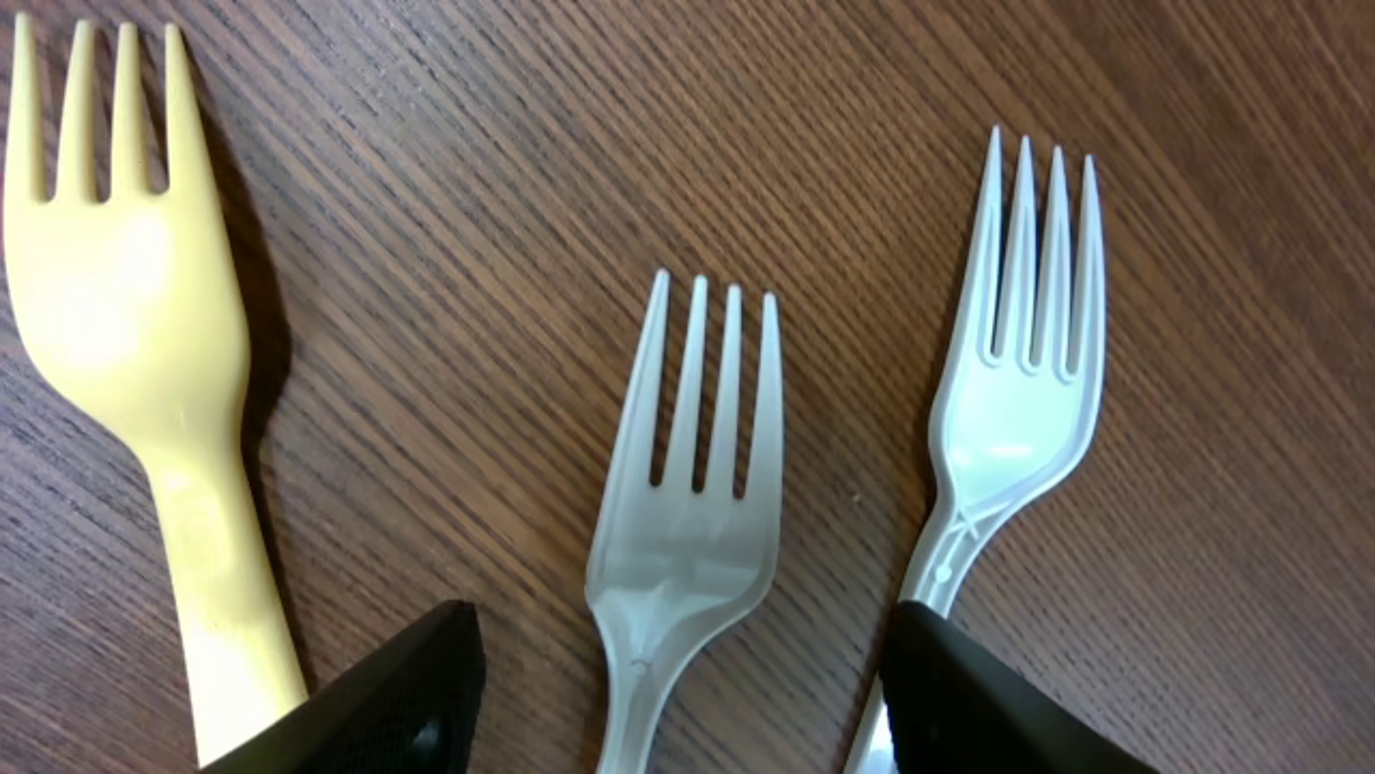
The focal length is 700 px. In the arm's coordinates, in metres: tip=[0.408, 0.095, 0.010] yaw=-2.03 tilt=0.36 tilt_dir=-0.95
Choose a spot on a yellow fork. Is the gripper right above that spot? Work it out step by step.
Yellow fork: at (125, 299)
Spot straight below the gripper: (668, 597)
Error right in the image ≈ -0.070 m
Error up in the image ≈ 0.045 m
Image right, in the arm's axes = (cos(yaw), sin(yaw)) = (cos(-2.03), sin(-2.03)) = (-0.443, -0.896)
Image up, in the arm's axes = (-sin(yaw), cos(yaw)) = (0.896, -0.443)
Move = error right * image right + error up * image up = -0.070 * (-0.443, -0.896) + 0.045 * (0.896, -0.443) = (0.071, 0.043) m
Goal = tip + move = (0.408, 0.095) + (0.071, 0.043) = (0.479, 0.138) m
Distance to move = sqrt(0.071^2 + 0.043^2) = 0.083 m
Lined up (within 0.02 m)? 0.083 >= 0.02, so no
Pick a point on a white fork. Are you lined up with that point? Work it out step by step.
White fork: at (1015, 416)
Spot straight below the gripper: (668, 597)
Error right in the image ≈ 0.056 m
Error up in the image ≈ 0.027 m
Image right, in the arm's axes = (cos(yaw), sin(yaw)) = (cos(-2.03), sin(-2.03)) = (-0.443, -0.896)
Image up, in the arm's axes = (-sin(yaw), cos(yaw)) = (0.896, -0.443)
Move = error right * image right + error up * image up = 0.056 * (-0.443, -0.896) + 0.027 * (0.896, -0.443) = (-0.001, -0.062) m
Goal = tip + move = (0.408, 0.095) + (-0.001, -0.062) = (0.407, 0.033) m
Distance to move = sqrt((-0.001)^2 + (-0.062)^2) = 0.062 m
Lined up (within 0.02 m)? 0.062 >= 0.02, so no
